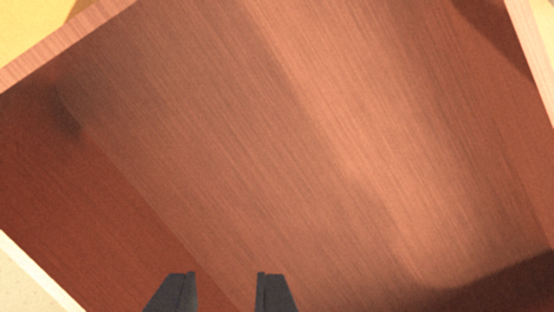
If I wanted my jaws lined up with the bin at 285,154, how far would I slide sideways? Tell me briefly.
1.8cm right, approximately.
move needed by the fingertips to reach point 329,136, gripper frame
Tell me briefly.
I'd say 3.8cm right, 0.9cm up and 9.1cm forward.
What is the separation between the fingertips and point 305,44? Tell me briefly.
roughly 10.8cm
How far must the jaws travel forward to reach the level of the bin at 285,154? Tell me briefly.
Estimated 9.1cm.
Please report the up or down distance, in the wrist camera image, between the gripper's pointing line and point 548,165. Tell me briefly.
2.4cm up in the tool frame.
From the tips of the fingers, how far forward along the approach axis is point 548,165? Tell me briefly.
3.5cm ahead.
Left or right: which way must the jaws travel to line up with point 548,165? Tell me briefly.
I'm going with right.
